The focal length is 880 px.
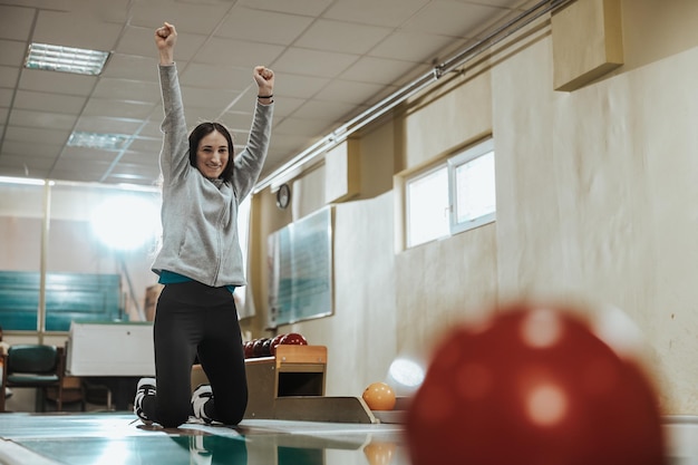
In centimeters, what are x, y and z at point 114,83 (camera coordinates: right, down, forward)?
(-204, -130, 760)

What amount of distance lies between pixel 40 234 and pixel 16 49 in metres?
4.83

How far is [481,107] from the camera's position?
6523 millimetres

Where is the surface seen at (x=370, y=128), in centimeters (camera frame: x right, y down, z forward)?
(21, -99, 835)

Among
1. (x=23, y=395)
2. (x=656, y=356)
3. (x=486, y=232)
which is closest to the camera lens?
(x=656, y=356)

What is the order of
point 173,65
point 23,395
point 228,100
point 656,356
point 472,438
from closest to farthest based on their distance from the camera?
1. point 472,438
2. point 173,65
3. point 656,356
4. point 228,100
5. point 23,395

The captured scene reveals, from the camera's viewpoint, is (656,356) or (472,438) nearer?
(472,438)

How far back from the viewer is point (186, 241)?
11.3 ft

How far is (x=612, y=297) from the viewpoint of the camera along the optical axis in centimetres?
502

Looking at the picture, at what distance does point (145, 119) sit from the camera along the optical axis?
8664mm

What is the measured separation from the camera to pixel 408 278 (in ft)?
24.2

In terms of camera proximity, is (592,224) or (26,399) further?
(26,399)

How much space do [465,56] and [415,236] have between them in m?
1.79

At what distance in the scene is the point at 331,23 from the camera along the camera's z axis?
6418 millimetres

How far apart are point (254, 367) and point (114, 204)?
22.4 ft

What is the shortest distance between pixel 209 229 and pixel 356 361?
196 inches

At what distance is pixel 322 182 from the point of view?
9359mm

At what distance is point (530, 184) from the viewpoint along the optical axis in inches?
229

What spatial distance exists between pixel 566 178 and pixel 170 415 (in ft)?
10.1

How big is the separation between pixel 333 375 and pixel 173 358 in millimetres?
5494

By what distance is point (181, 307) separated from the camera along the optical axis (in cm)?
340

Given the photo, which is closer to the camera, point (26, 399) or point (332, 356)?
point (332, 356)

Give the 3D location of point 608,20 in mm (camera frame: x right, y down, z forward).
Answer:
(1517, -1239, 5121)
